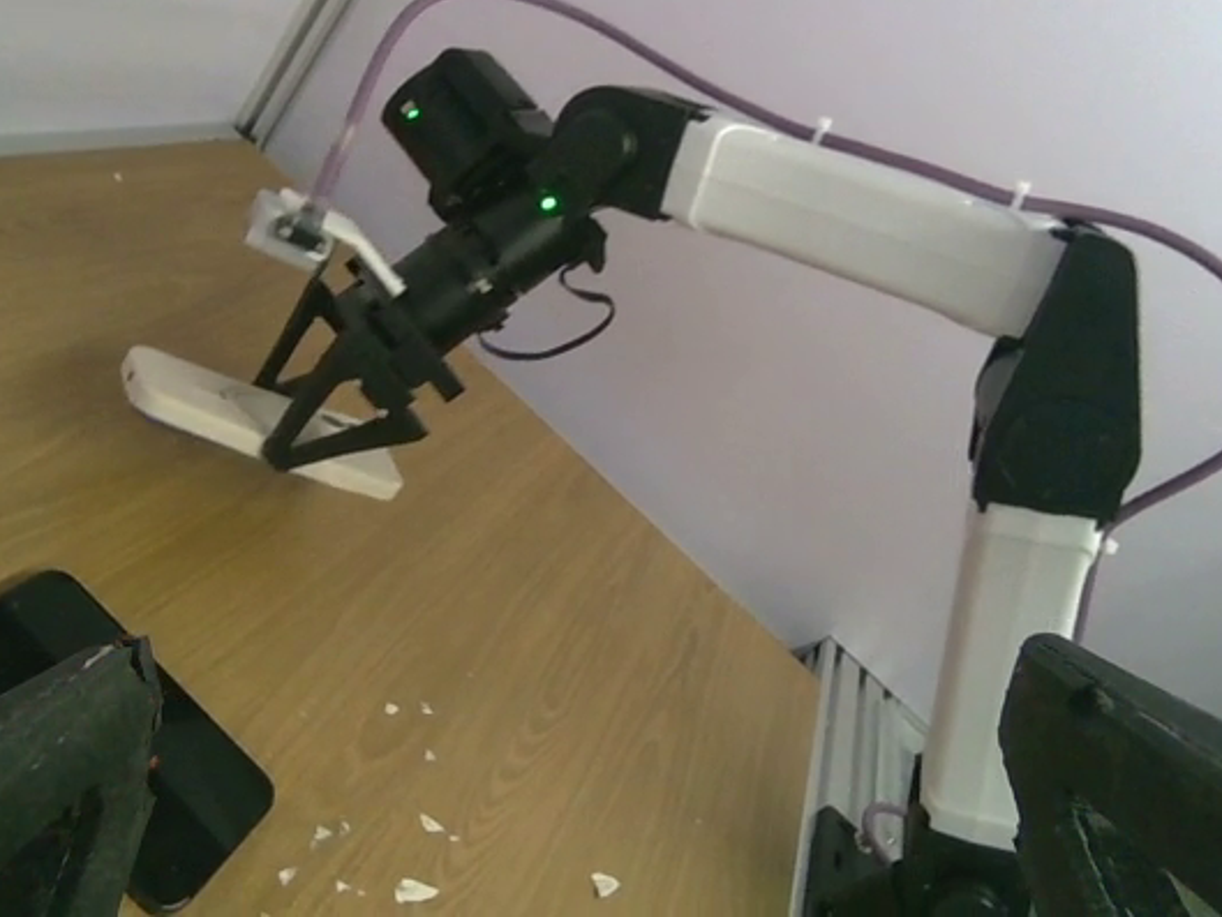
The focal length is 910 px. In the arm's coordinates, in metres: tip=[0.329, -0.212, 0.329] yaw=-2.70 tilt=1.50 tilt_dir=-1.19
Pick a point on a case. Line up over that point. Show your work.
Case: pixel (213, 414)
Where the gripper would land: below the image
Offset right in the image ≈ -0.043 m
Offset up in the image ≈ 0.314 m
Image right, in the arm's axes = (cos(yaw), sin(yaw)) = (cos(-2.70), sin(-2.70)) = (-0.904, -0.427)
Image up, in the arm's axes = (-sin(yaw), cos(yaw)) = (0.427, -0.904)
Move = offset right * image right + offset up * image up = -0.043 * (-0.904, -0.427) + 0.314 * (0.427, -0.904) = (0.173, -0.265) m
New position = tip + move = (0.329, -0.212) + (0.173, -0.265) = (0.502, -0.477) m
Distance to move = sqrt(0.173^2 + (-0.265)^2) = 0.316 m
Lined up before moving (within 0.02 m)? 0.316 >= 0.02, so no
